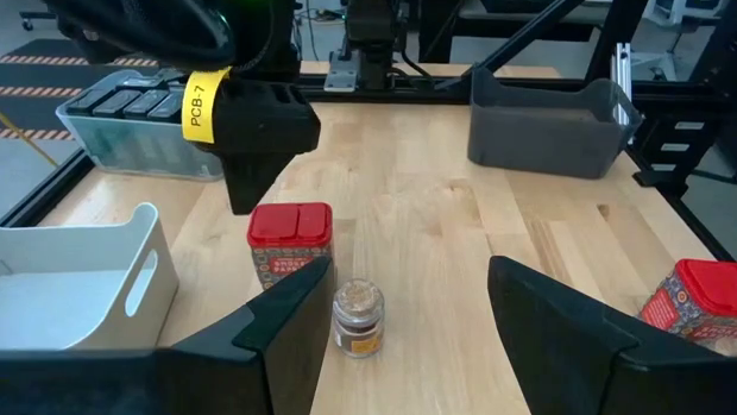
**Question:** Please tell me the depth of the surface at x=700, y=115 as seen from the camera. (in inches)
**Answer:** 24.5 in

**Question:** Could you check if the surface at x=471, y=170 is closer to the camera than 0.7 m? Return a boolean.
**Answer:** true

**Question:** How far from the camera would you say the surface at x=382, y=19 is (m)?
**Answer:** 0.542 m

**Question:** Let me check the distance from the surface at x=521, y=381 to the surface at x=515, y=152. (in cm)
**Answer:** 43.9 cm

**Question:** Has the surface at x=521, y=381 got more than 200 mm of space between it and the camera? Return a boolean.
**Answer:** false

